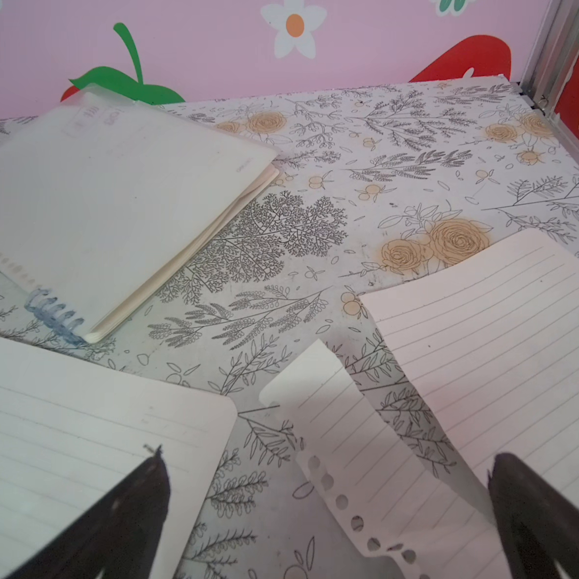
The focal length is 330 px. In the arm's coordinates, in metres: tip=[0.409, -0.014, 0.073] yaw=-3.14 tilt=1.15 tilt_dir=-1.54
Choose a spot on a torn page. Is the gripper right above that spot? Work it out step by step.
Torn page: at (577, 388)
Going straight down, the gripper lands at: (336, 511)
Error right in the picture: about 0.126 m
Error up in the picture: about 0.053 m
Picture right, in the arm's axes = (cos(yaw), sin(yaw)) = (cos(-3.14), sin(-3.14)) = (-1.000, -0.002)
Picture up, in the arm's axes = (-sin(yaw), cos(yaw)) = (0.002, -1.000)
Move = error right * picture right + error up * picture up = 0.126 * (-1.000, -0.002) + 0.053 * (0.002, -1.000) = (-0.126, -0.053) m
Target = tip + move = (0.409, -0.014) + (-0.126, -0.053) = (0.283, -0.067) m
Distance to move = sqrt((-0.126)^2 + (-0.053)^2) = 0.137 m
Lined up (within 0.02 m)? 0.137 >= 0.02, so no
